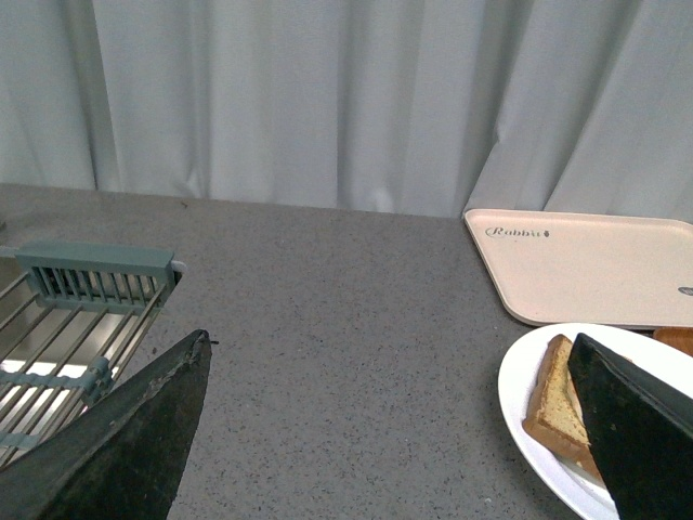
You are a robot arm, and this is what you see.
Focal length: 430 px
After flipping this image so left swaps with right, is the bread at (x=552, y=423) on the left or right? left
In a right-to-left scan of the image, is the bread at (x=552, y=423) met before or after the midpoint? before
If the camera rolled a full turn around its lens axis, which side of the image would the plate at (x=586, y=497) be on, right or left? right
